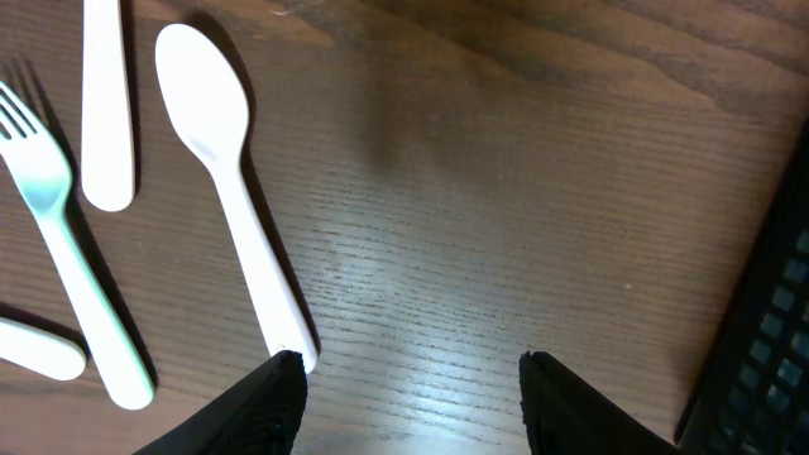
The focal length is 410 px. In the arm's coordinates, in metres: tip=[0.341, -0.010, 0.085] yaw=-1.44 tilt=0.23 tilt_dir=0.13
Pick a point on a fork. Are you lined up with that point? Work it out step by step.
Fork: at (57, 240)
Where the gripper would land: (405, 254)
Gap right in the image: about -0.156 m
Gap up in the image: about 0.006 m
Image right, in the arm's axes = (cos(yaw), sin(yaw)) = (cos(-1.44), sin(-1.44)) = (0.130, -0.991)
Image up, in the arm's axes = (-sin(yaw), cos(yaw)) = (0.991, 0.130)
Move = gap right * image right + gap up * image up = -0.156 * (0.130, -0.991) + 0.006 * (0.991, 0.130) = (-0.014, 0.155) m
New position = tip + move = (0.341, -0.010) + (-0.014, 0.155) = (0.327, 0.145) m
Distance to move = sqrt((-0.014)^2 + 0.155^2) = 0.156 m
Lined up (within 0.02 m)? 0.156 >= 0.02, so no
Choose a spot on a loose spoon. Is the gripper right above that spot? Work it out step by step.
Loose spoon: at (234, 201)
Where the gripper would land: (405, 254)
Gap right in the image: about -0.075 m
Gap up in the image: about 0.024 m
Image right, in the arm's axes = (cos(yaw), sin(yaw)) = (cos(-1.44), sin(-1.44)) = (0.130, -0.991)
Image up, in the arm's axes = (-sin(yaw), cos(yaw)) = (0.991, 0.130)
Move = gap right * image right + gap up * image up = -0.075 * (0.130, -0.991) + 0.024 * (0.991, 0.130) = (0.014, 0.077) m
New position = tip + move = (0.341, -0.010) + (0.014, 0.077) = (0.355, 0.067) m
Distance to move = sqrt(0.014^2 + 0.077^2) = 0.078 m
Lined up (within 0.02 m)? 0.078 >= 0.02, so no
